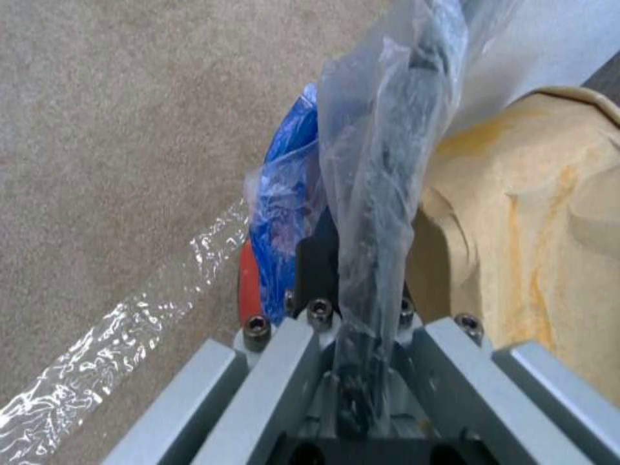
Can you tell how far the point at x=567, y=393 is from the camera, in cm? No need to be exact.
7 centimeters
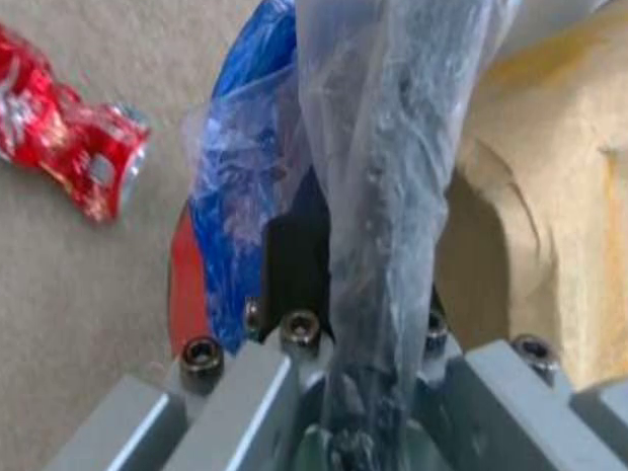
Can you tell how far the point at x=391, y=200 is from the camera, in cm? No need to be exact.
9 centimeters
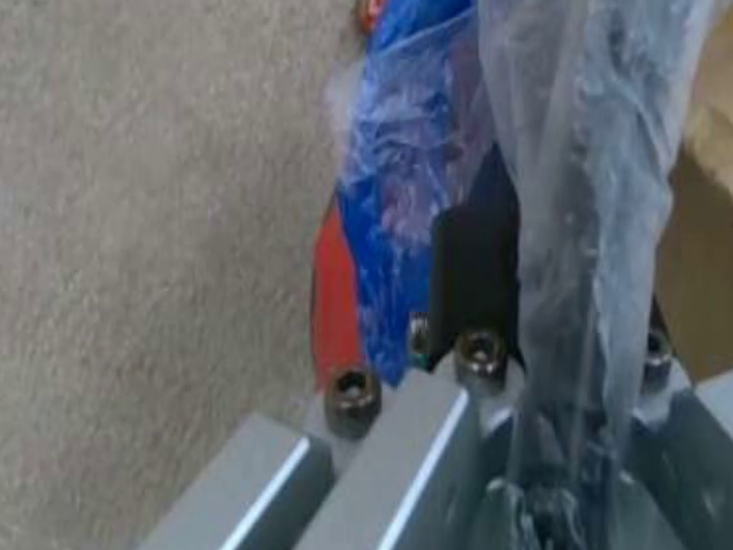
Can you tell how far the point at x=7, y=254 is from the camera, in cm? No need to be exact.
33 centimeters
